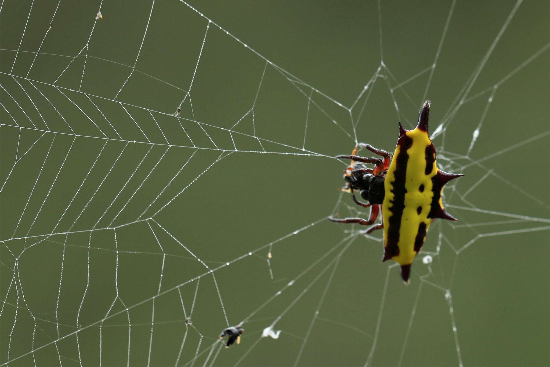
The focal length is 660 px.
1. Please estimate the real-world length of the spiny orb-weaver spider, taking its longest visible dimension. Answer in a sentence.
Physically, the spiny orb-weaver spider is about 1.1 cm in length.
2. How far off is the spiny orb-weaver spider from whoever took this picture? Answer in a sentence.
The image puts the spiny orb-weaver spider at a depth of 4.0 cm.
